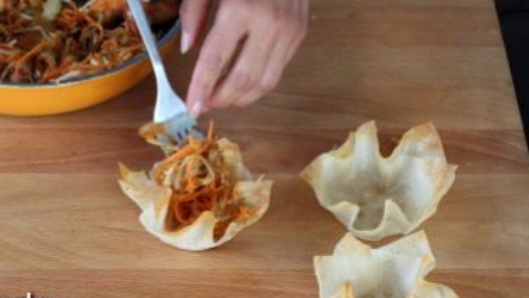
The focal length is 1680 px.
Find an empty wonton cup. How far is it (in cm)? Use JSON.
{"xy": [383, 181], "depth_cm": 107.3}
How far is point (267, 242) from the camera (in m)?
1.05
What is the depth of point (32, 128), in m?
1.09
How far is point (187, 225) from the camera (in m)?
1.01
